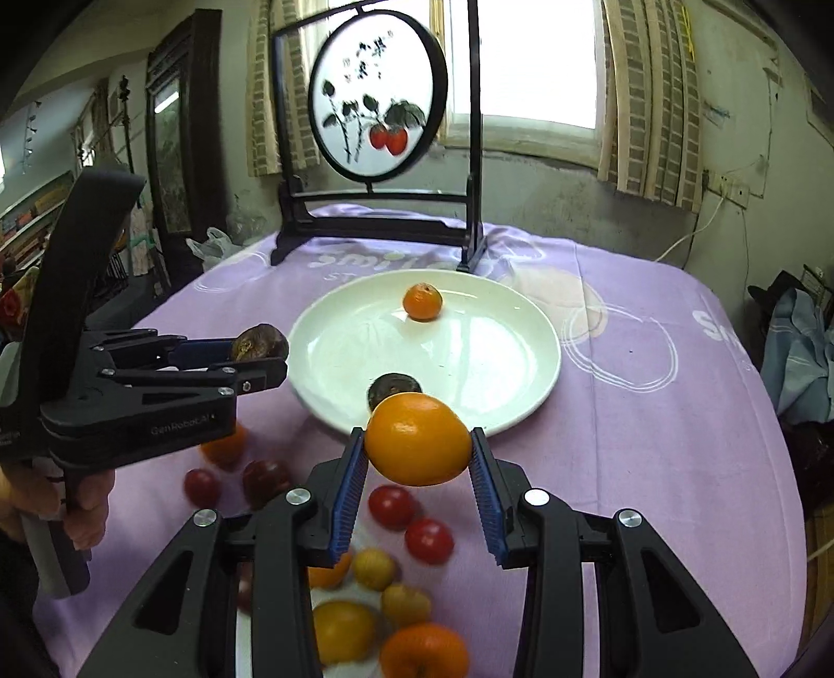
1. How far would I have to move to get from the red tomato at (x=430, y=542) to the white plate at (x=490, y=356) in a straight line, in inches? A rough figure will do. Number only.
7
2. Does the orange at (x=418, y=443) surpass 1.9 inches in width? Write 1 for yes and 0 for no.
0
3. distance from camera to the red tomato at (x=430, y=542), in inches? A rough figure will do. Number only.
6
